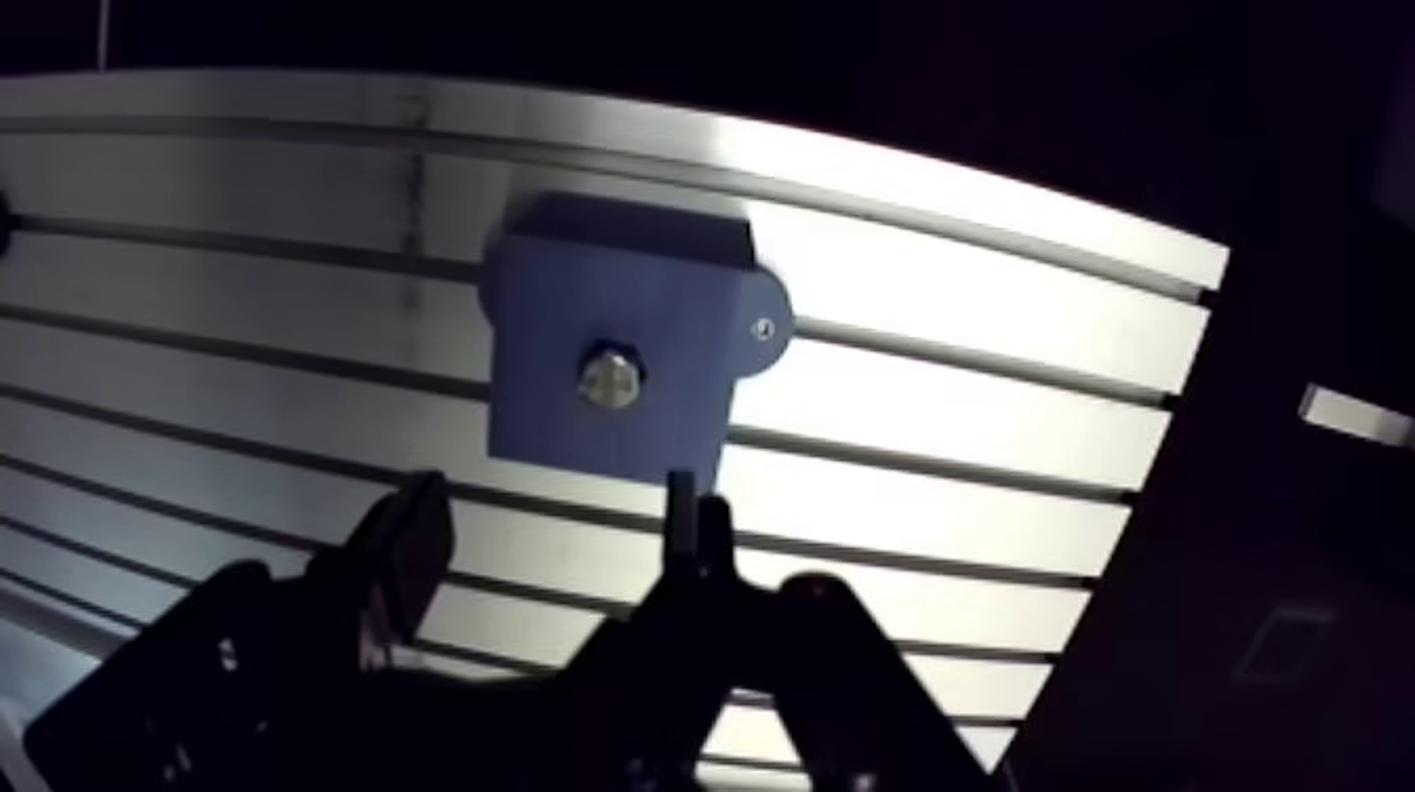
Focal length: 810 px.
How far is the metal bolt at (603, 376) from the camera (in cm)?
23.1
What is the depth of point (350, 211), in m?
0.29
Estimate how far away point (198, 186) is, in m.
0.28
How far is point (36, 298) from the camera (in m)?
0.31
